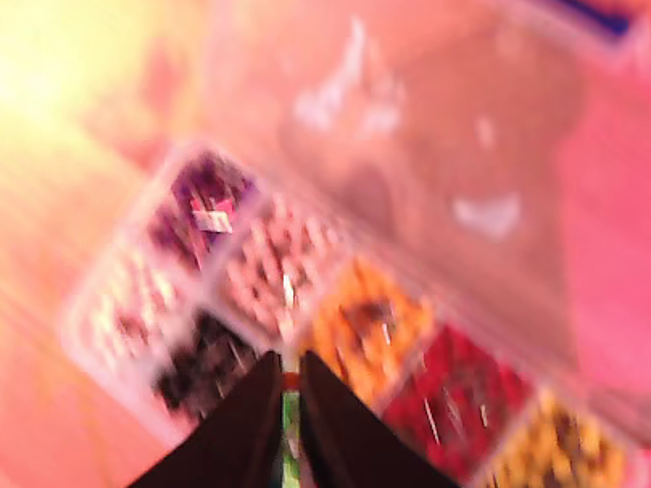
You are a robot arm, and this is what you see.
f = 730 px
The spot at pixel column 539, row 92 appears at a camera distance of 17 centimetres.
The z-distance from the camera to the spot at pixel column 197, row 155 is 19 centimetres.
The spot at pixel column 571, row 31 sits 17 centimetres from the camera.
